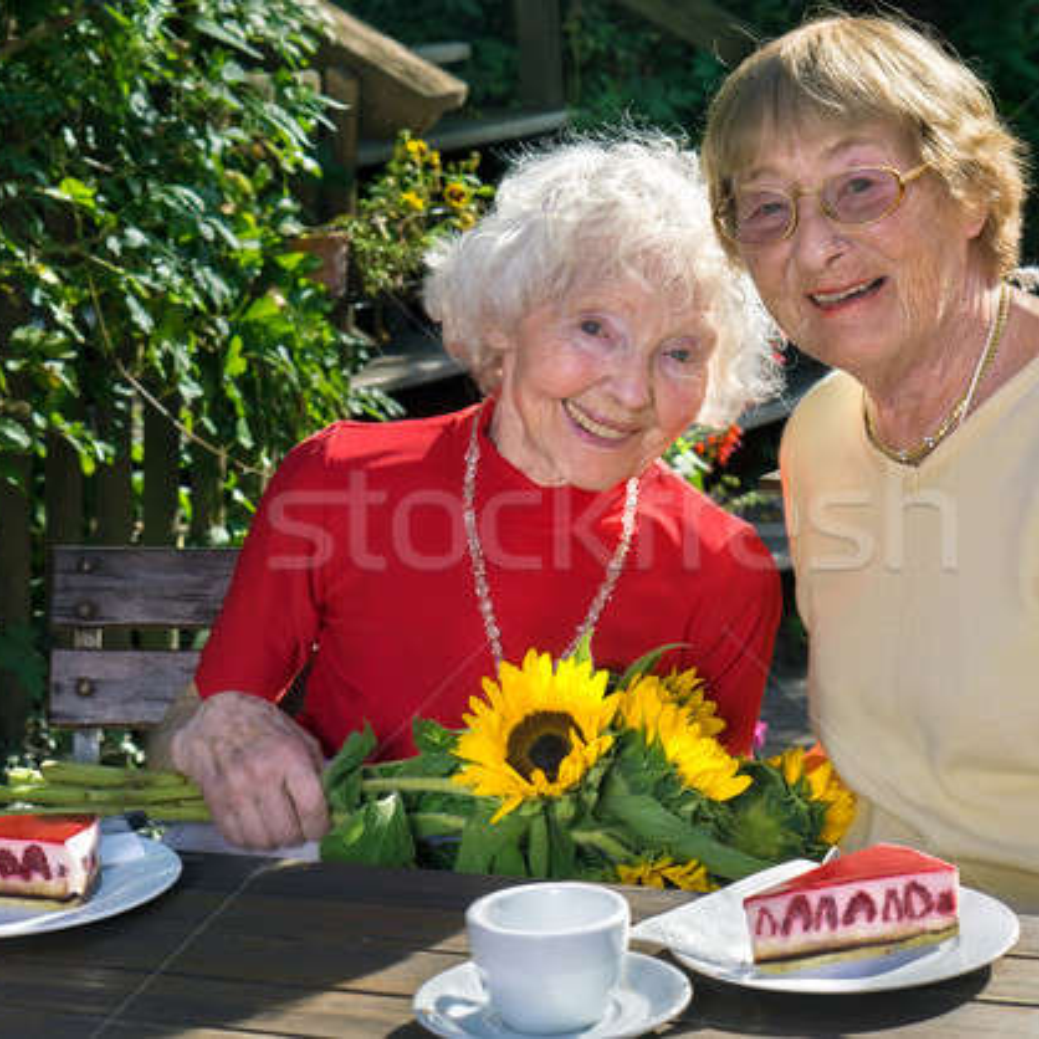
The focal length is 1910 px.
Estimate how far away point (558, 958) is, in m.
1.48
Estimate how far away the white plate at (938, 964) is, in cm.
157.5
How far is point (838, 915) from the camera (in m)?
1.59
